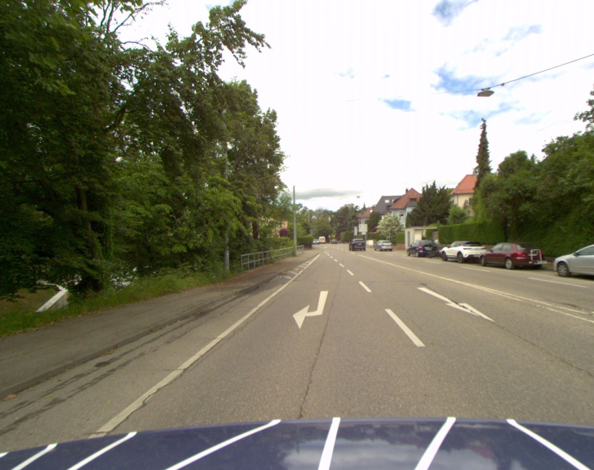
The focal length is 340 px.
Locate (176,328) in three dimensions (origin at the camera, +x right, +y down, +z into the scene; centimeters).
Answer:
(-260, 207, 783)

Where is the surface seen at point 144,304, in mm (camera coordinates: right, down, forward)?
(-4245, 1996, 10145)

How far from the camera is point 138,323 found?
7915 mm

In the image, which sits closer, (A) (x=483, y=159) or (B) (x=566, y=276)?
(B) (x=566, y=276)

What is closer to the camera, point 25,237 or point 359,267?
point 25,237

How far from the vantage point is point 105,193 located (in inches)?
282

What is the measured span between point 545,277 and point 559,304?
21.6 feet

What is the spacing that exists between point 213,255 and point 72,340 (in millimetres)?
8821

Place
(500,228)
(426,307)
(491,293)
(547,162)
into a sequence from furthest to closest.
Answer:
1. (500,228)
2. (547,162)
3. (491,293)
4. (426,307)

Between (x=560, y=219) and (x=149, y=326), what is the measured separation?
2039 centimetres

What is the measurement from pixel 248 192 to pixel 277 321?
11.2m

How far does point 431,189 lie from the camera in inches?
1924

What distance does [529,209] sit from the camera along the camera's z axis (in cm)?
1728

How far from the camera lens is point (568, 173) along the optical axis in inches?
624

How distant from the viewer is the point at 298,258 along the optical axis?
32.6 m

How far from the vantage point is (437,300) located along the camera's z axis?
8.81 m

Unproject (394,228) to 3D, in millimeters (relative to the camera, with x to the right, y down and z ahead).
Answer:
(15368, -973, 51364)

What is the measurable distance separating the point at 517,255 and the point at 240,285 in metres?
13.5

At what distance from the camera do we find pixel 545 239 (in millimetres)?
17922

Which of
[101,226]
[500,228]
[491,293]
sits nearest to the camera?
[101,226]

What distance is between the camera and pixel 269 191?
22.1 m

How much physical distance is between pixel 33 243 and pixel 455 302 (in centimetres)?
1097

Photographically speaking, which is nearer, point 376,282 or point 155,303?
point 155,303
